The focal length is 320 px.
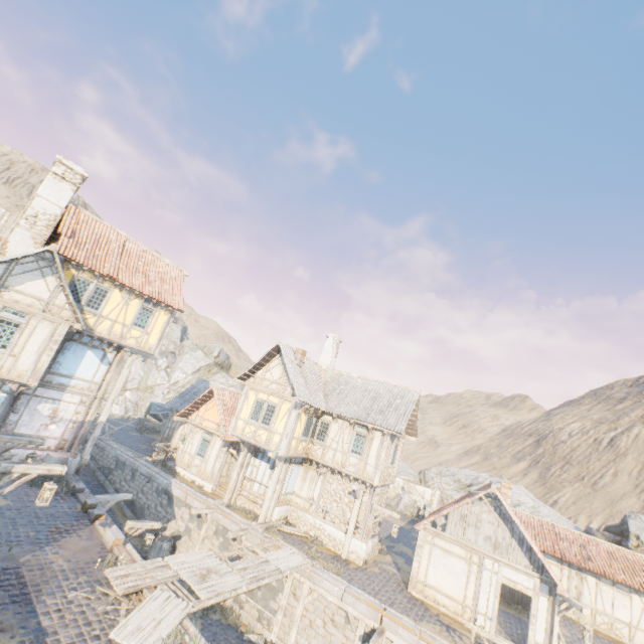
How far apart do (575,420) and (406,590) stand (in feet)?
262

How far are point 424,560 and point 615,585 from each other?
521 inches

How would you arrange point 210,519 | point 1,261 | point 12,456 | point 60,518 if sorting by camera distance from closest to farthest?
point 60,518 → point 1,261 → point 12,456 → point 210,519

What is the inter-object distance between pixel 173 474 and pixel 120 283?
1316 cm

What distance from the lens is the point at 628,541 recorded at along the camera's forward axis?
89.1 ft

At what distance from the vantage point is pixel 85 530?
12.1 metres

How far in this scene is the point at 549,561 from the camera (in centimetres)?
2064

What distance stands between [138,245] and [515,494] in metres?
42.6

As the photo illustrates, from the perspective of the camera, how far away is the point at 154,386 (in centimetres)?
4750

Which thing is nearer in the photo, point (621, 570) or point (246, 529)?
point (246, 529)

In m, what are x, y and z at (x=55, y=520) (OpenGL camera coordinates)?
(-10.04, -7.50, -12.15)

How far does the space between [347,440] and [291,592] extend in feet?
25.0

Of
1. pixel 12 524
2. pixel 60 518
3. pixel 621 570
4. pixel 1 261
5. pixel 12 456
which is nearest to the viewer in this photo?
pixel 12 524

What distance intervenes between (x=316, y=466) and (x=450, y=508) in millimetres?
8014

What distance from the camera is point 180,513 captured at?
18.8 meters

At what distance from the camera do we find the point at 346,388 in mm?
21859

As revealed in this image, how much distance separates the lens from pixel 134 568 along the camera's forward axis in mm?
10461

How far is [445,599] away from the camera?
15.1 metres

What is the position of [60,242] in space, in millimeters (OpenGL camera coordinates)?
(-12436, 3810, -15336)

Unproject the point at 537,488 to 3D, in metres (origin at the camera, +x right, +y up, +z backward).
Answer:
(36.64, -28.27, -54.66)

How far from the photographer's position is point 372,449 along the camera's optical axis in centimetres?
1862

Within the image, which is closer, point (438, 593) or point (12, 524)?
point (12, 524)

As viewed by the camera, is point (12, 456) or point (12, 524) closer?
point (12, 524)
